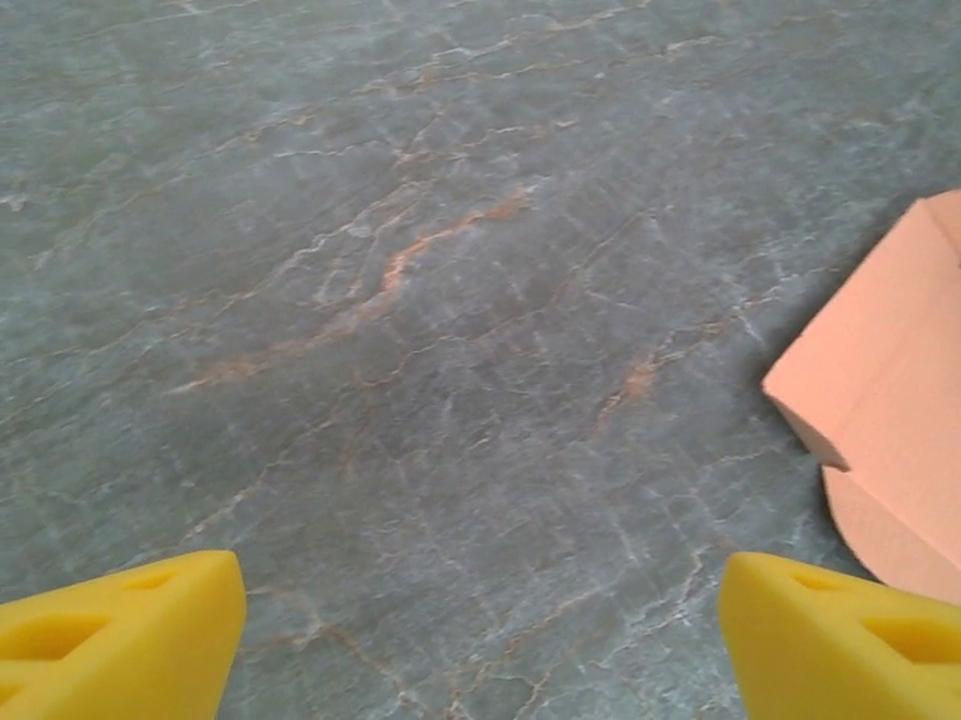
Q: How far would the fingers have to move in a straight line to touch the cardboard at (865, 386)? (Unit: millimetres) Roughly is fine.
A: Around 235 mm
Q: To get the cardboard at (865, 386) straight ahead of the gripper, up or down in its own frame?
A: Down
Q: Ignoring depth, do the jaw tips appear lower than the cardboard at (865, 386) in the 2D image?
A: Yes
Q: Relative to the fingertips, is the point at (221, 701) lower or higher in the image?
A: Lower
